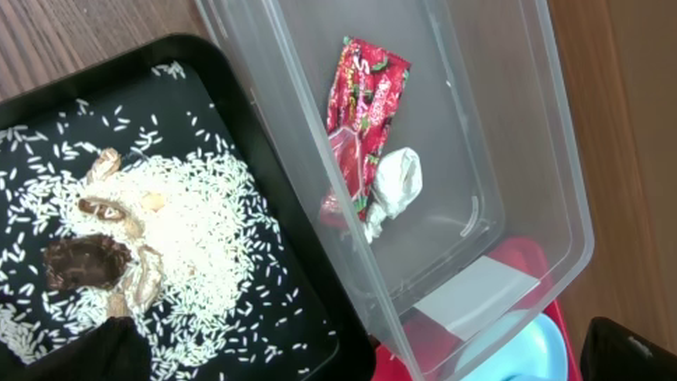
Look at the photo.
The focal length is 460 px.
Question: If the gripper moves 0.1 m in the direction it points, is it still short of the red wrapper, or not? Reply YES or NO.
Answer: YES.

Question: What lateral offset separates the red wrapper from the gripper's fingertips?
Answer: Right 0.005 m.

